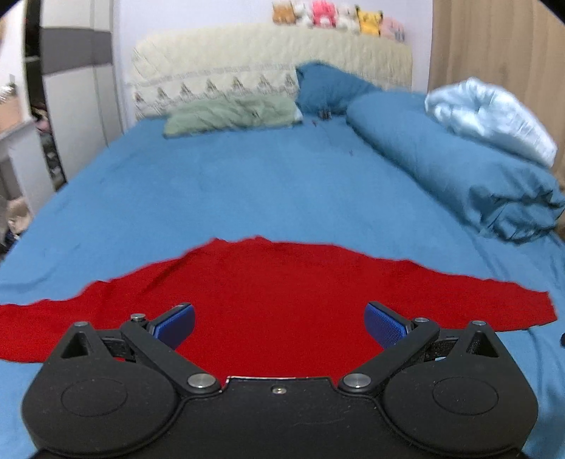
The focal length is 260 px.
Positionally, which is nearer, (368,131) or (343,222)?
(343,222)

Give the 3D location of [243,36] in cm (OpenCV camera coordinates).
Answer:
(-21.7, -121.7, 115.5)

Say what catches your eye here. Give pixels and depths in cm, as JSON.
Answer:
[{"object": "blue bed sheet", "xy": [247, 191], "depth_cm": 62.1}, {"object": "pale blue blanket", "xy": [487, 117], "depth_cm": 47.1}, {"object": "blue pillow", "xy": [328, 88], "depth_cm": 121.6}, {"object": "red long-sleeved sweater", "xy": [275, 300], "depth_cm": 36.8}, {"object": "green pillow", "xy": [229, 113], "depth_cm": 105.3}, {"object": "folded blue duvet", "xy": [459, 177], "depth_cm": 49.2}]

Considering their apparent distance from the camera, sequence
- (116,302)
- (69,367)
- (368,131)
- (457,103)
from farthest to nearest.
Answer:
(368,131), (457,103), (116,302), (69,367)

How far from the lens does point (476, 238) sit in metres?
0.464

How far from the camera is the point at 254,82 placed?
1296 millimetres

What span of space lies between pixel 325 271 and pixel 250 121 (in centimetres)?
90.6

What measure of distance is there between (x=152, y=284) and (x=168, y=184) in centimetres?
36.7

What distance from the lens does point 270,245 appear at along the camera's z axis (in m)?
0.461

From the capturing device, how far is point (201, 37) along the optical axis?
1.130 metres

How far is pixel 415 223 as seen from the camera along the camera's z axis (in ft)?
1.685

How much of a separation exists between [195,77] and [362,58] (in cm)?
100.8

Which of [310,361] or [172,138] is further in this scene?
[172,138]

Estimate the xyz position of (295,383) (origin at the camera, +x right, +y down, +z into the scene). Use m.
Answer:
(0.004, 0.035, 0.061)

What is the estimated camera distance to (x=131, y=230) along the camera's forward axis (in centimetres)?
49.1

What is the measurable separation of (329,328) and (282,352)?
7.1 cm

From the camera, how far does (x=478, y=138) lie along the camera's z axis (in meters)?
0.508

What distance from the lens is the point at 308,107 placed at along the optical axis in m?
1.263
